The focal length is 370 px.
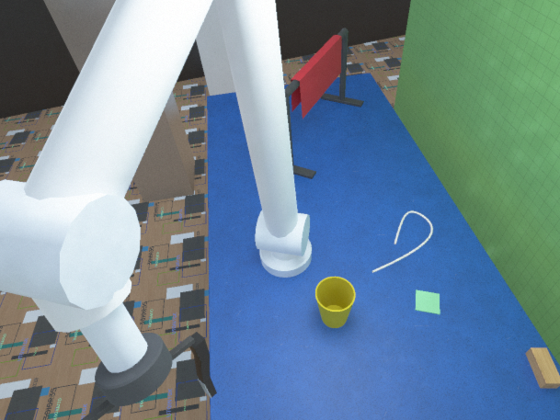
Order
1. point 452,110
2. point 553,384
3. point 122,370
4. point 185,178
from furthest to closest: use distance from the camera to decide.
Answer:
point 185,178 → point 452,110 → point 553,384 → point 122,370

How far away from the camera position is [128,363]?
1.209 ft

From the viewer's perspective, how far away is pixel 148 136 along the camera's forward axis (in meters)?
0.346

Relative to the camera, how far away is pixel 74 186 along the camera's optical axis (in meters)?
0.303

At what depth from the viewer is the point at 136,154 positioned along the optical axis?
338mm

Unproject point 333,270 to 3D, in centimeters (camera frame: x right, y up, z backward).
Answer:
(12.8, -14.6, -89.8)

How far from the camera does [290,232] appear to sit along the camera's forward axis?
0.812m

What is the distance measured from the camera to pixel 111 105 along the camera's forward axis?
1.024 feet

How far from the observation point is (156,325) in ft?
5.132

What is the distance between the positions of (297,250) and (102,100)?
0.574 metres

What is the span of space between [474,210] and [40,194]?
1.170m

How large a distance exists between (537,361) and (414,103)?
104.6 centimetres

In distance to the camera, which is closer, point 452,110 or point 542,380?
point 542,380

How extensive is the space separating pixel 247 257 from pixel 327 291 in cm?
24.0

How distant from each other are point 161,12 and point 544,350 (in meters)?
0.838

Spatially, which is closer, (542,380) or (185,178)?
(542,380)

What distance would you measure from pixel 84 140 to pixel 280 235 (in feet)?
1.788

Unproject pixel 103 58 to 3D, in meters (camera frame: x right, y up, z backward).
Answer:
(-0.148, 0.127, -0.316)

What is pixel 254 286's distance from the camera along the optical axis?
0.887 meters

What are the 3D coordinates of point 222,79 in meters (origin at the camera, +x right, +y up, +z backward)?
(-0.405, 0.929, -2.673)

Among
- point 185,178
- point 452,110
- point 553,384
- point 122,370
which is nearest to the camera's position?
point 122,370

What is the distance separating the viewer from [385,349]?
29.89 inches

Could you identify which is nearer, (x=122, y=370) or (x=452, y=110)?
(x=122, y=370)
